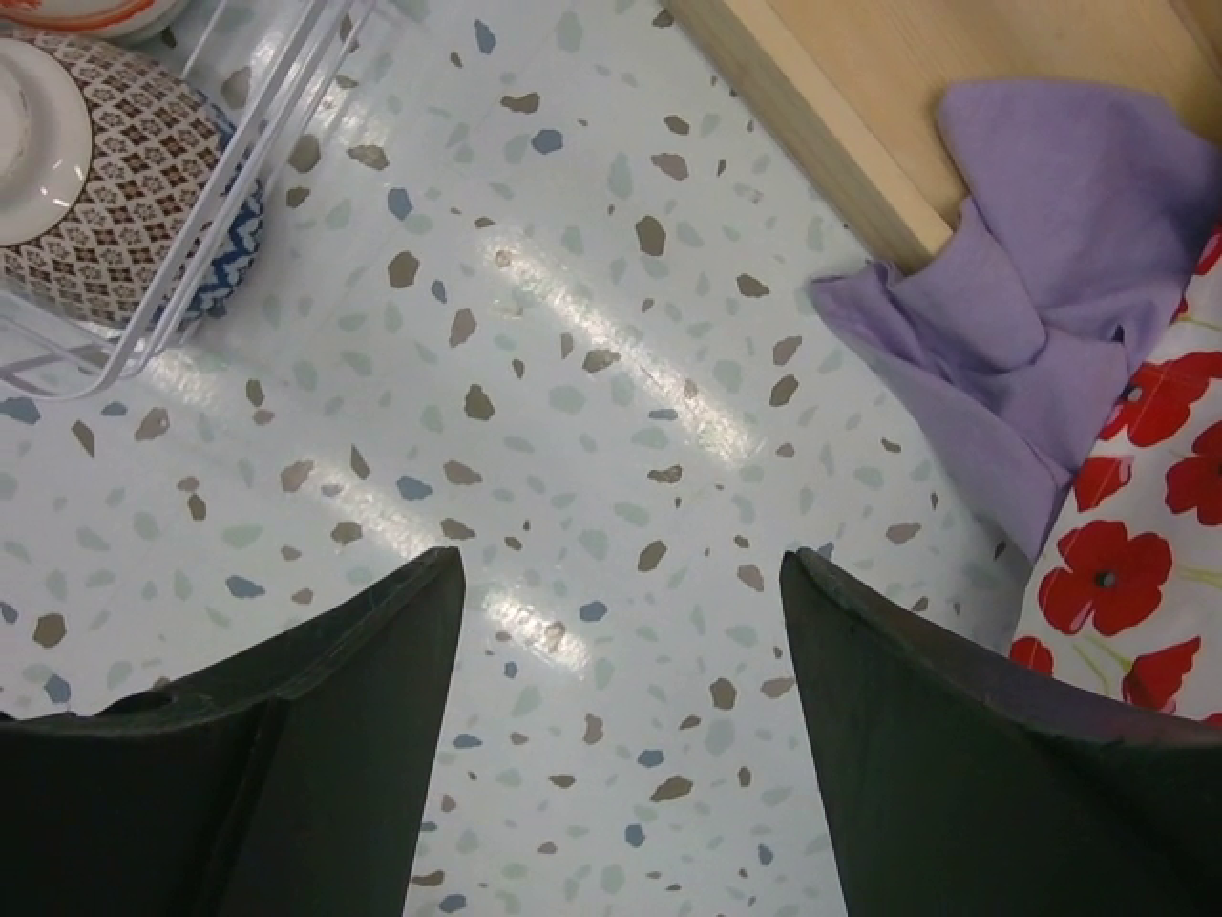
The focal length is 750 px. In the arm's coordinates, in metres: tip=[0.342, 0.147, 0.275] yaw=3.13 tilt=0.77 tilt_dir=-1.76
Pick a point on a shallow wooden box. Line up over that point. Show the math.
Shallow wooden box: pixel (860, 77)
Going straight down, the gripper lands at: (540, 446)
Error right in the picture ≈ 0.170 m
Error up in the picture ≈ 0.196 m
Picture right, in the arm's axes = (cos(yaw), sin(yaw)) = (cos(3.13), sin(3.13)) = (-1.000, 0.012)
Picture up, in the arm's axes = (-sin(yaw), cos(yaw)) = (-0.012, -1.000)
Move = error right · picture right + error up · picture up = 0.170 · (-1.000, 0.012) + 0.196 · (-0.012, -1.000) = (-0.172, -0.194) m
Goal = tip + move = (0.342, 0.147) + (-0.172, -0.194) = (0.170, -0.047) m
Length of the move = √((-0.172)² + (-0.194)²) = 0.259 m
Lined up before moving (within 0.02 m)? 0.259 ≥ 0.02, so no
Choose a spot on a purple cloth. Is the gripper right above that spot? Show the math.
Purple cloth: pixel (1033, 287)
Going straight down, the gripper lands at: (540, 446)
Error right in the picture ≈ 0.272 m
Error up in the picture ≈ 0.087 m
Picture right, in the arm's axes = (cos(yaw), sin(yaw)) = (cos(3.13), sin(3.13)) = (-1.000, 0.012)
Picture up, in the arm's axes = (-sin(yaw), cos(yaw)) = (-0.012, -1.000)
Move = error right · picture right + error up · picture up = 0.272 · (-1.000, 0.012) + 0.087 · (-0.012, -1.000) = (-0.273, -0.084) m
Goal = tip + move = (0.342, 0.147) + (-0.273, -0.084) = (0.069, 0.063) m
Length of the move = √((-0.273)² + (-0.084)²) = 0.286 m
Lined up (within 0.02 m)? 0.286 ≥ 0.02, so no
